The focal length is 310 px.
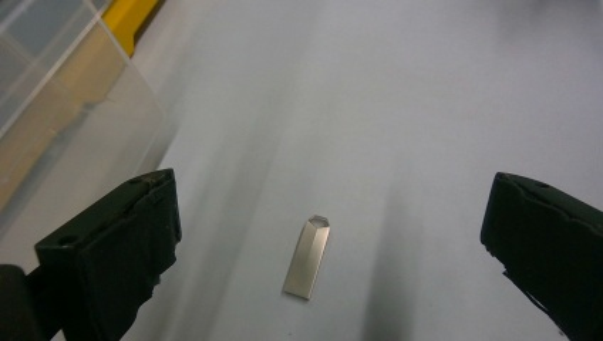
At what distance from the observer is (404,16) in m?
0.22

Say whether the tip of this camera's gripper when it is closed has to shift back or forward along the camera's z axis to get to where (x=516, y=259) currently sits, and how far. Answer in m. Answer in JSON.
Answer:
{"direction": "back", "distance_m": 0.035}

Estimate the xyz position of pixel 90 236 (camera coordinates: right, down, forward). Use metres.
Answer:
(-0.040, 0.012, 0.058)

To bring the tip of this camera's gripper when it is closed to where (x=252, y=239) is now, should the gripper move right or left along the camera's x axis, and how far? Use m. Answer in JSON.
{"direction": "left", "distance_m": 0.034}

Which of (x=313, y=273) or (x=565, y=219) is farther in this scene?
(x=313, y=273)

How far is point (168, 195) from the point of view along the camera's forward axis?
81 mm

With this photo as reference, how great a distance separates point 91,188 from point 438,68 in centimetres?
22.2

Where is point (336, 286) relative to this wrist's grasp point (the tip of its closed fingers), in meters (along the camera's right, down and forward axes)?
(0.006, 0.045, 0.028)

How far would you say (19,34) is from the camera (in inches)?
3.25

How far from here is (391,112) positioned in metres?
0.18

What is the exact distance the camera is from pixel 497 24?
208 mm

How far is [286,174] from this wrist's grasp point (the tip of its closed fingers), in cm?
6.0

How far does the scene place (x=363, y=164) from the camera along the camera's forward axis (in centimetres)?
16.9

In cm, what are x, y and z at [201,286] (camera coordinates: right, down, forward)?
(-4.8, 5.5, 14.6)

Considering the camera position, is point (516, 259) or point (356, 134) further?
point (356, 134)

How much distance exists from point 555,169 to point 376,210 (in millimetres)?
95

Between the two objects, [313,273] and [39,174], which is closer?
[313,273]

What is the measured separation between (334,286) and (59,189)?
16.4 centimetres

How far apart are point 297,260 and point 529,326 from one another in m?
0.10

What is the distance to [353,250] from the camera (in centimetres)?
14.8

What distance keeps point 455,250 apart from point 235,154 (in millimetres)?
125

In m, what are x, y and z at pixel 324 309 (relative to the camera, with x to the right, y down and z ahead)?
(0.010, 0.062, 0.137)

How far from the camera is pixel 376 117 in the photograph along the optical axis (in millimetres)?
182

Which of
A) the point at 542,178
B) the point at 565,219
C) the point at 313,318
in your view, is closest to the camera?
the point at 565,219

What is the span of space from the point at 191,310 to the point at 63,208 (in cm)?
9.8

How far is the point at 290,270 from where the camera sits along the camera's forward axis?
145mm

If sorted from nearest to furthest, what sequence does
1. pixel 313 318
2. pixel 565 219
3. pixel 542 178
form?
pixel 565 219 < pixel 313 318 < pixel 542 178
